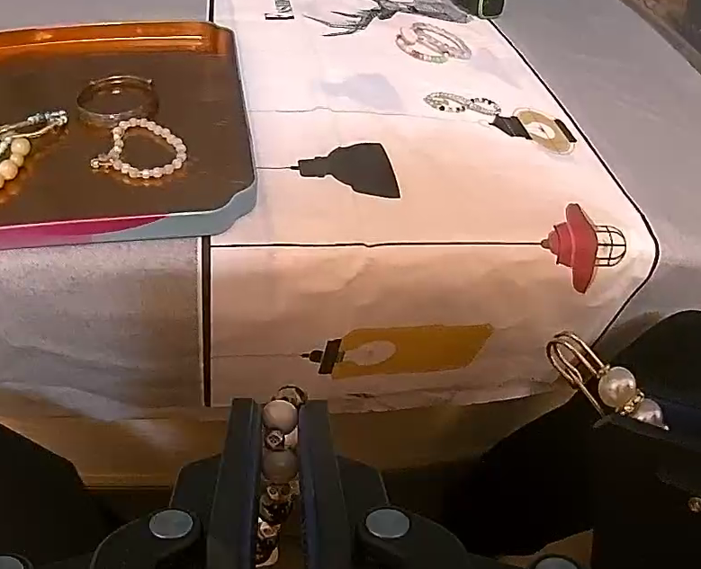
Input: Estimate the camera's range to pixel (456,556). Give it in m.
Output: 0.074
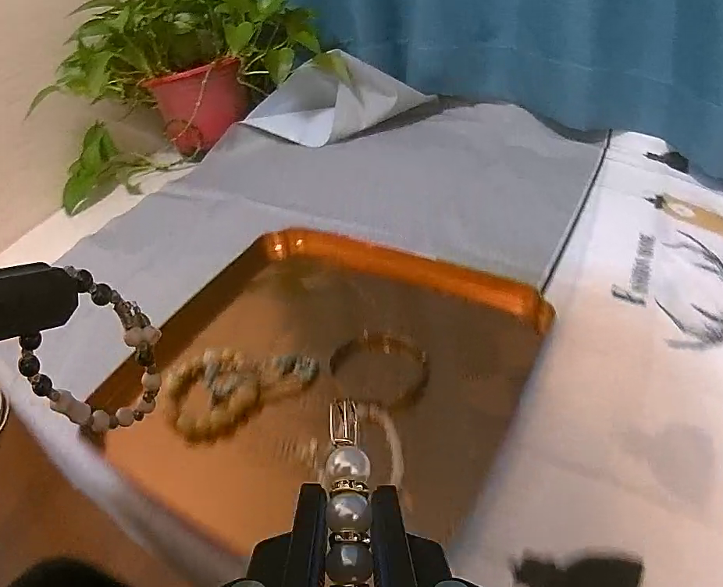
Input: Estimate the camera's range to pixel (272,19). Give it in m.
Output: 0.552
